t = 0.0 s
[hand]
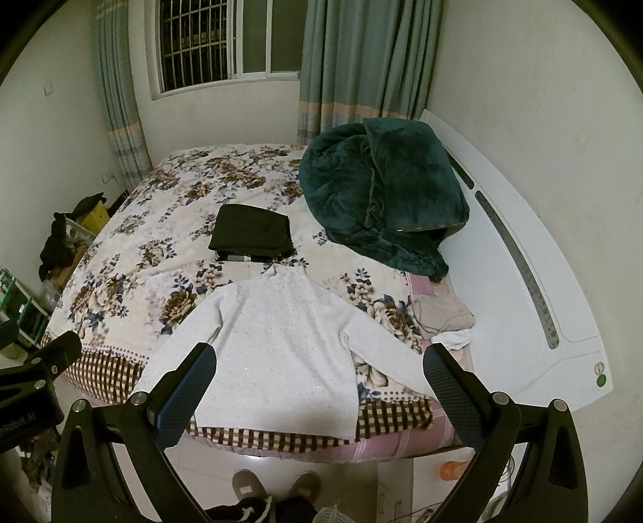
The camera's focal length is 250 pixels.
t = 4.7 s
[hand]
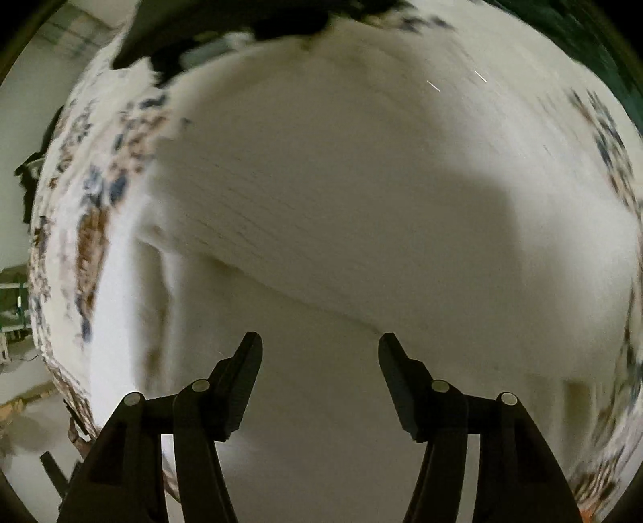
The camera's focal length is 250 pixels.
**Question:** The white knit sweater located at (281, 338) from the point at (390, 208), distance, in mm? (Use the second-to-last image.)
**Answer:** 695 millimeters

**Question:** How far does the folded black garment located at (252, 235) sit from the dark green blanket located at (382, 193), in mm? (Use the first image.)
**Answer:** 589 millimeters

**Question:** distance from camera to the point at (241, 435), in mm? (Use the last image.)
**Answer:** 161 millimeters

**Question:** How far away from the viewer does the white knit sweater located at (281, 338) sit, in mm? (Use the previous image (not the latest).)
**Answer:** 770 millimeters

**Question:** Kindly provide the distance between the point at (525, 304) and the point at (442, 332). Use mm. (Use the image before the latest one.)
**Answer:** 314 millimeters

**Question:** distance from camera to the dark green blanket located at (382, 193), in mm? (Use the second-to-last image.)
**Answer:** 1039 millimeters

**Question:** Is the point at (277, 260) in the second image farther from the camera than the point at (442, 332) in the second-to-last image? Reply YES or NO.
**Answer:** NO

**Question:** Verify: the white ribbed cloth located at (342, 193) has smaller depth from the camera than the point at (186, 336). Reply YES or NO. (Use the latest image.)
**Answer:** YES

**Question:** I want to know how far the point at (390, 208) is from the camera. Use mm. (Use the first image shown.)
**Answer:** 1019 millimeters

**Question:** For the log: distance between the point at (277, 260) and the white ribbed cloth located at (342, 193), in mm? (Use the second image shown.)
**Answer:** 58 millimeters

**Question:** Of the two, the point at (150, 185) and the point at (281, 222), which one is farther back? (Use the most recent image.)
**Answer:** the point at (150, 185)

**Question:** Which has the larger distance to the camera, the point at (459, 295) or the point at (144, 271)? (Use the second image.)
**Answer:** the point at (144, 271)

